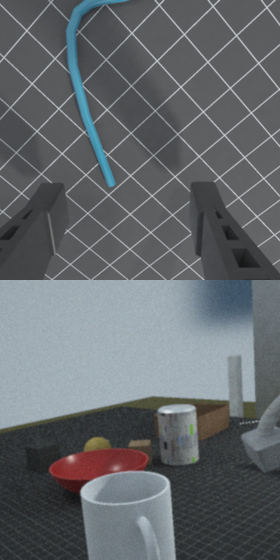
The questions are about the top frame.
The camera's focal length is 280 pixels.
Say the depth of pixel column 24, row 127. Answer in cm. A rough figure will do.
13
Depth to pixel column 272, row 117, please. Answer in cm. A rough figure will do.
12
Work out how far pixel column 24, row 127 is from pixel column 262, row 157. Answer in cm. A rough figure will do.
11
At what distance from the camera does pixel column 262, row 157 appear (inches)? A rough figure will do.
5
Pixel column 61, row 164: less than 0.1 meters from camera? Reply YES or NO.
NO
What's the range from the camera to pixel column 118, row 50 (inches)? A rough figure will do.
5
